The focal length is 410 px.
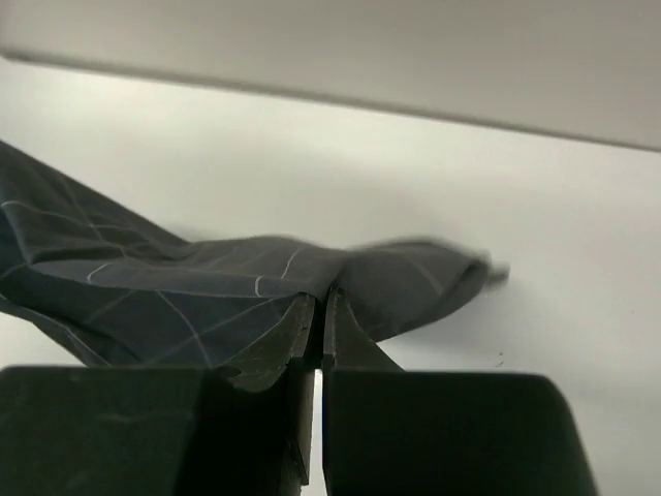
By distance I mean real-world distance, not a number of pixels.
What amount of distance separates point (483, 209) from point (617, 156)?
0.190 meters

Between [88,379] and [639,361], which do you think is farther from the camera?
[639,361]

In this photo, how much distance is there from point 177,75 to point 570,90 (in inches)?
20.15

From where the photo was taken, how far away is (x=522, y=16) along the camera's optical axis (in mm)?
360

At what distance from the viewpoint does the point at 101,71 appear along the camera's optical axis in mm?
611

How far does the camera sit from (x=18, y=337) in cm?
50.2

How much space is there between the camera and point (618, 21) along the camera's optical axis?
345 millimetres

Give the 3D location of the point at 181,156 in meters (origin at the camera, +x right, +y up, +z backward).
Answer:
(-0.219, 0.122, -0.559)

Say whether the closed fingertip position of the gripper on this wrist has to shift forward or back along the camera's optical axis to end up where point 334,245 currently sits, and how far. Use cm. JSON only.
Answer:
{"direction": "forward", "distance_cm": 35.6}

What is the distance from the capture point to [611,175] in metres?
0.510

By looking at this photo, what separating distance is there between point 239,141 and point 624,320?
52.9 cm

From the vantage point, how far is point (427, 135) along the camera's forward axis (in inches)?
21.33

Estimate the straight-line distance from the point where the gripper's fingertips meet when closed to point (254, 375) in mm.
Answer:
77

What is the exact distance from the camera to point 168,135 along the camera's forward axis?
1.870ft

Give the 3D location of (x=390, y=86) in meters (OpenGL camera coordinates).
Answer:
(0.063, 0.197, -0.501)

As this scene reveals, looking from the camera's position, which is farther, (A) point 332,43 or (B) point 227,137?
(B) point 227,137

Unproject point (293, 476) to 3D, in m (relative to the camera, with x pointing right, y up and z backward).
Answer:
(-0.008, -0.041, -0.072)

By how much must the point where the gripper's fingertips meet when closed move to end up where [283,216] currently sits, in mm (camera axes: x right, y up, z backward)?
(-66, 56, -372)

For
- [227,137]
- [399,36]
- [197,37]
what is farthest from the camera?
[227,137]

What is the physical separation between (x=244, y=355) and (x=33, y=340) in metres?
0.558

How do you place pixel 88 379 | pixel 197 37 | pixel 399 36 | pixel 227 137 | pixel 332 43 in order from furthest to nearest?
1. pixel 227 137
2. pixel 197 37
3. pixel 332 43
4. pixel 399 36
5. pixel 88 379

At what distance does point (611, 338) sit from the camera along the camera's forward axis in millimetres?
455

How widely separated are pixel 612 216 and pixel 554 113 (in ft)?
0.483

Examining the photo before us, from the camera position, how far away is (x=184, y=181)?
21.55 inches

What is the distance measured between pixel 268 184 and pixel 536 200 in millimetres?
344

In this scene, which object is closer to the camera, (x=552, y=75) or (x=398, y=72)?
(x=552, y=75)

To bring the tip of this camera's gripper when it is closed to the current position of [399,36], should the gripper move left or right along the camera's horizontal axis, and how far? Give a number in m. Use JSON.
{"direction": "right", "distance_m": 0.067}
